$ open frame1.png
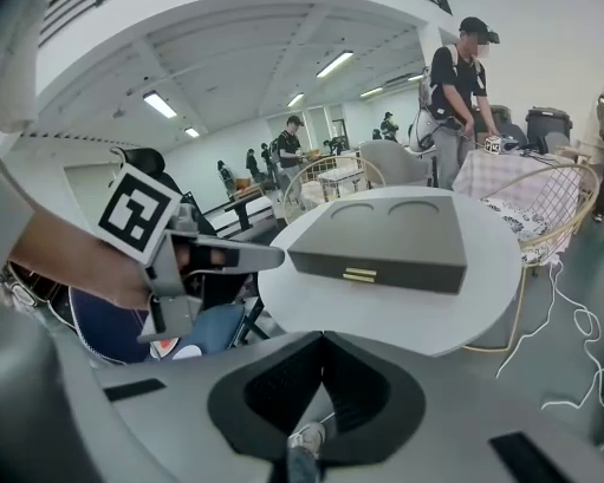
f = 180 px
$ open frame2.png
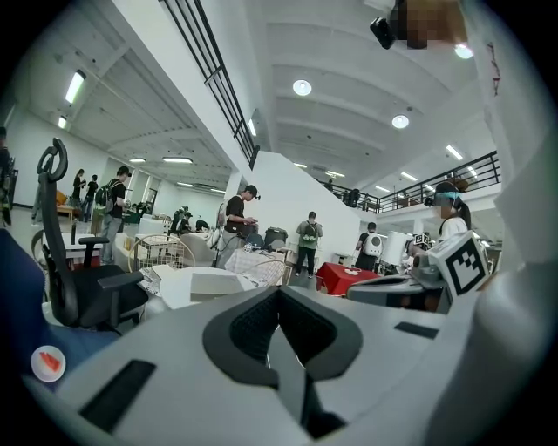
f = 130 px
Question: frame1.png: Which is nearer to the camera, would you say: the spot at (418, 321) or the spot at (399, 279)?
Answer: the spot at (418, 321)

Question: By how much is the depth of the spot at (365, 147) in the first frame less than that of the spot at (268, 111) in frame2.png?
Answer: 313.9 cm

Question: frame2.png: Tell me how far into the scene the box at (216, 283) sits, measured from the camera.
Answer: 55.3 cm

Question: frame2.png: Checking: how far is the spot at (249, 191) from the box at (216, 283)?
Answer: 155.9 cm

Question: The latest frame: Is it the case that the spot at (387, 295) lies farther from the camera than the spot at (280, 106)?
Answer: no

